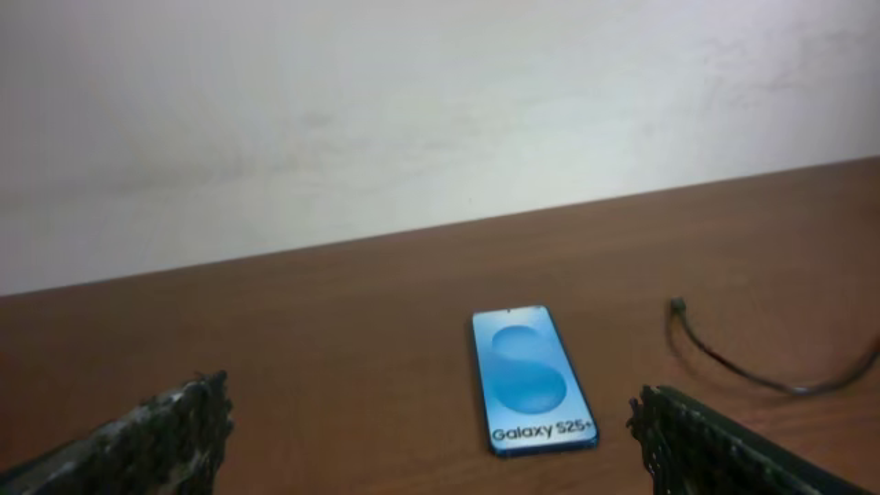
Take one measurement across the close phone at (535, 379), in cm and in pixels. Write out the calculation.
Real size ≈ 7.5 cm
Edges: (481, 388), (575, 374)
Size in the image = √((575 − 481)² + (388 − 374)²) = 95 px
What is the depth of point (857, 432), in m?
0.289
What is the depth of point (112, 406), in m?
0.384
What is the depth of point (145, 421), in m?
0.073
